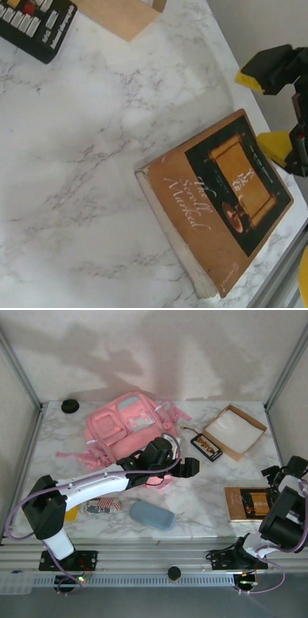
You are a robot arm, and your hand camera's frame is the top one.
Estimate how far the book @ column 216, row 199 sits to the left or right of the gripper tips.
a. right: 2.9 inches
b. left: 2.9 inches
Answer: a. right: 2.9 inches
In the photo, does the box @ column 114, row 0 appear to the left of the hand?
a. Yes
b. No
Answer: a. Yes
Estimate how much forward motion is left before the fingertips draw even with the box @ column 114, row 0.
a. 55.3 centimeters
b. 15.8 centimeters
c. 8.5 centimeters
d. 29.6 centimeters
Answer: d. 29.6 centimeters
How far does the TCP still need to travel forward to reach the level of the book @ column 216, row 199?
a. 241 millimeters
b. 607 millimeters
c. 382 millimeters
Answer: a. 241 millimeters
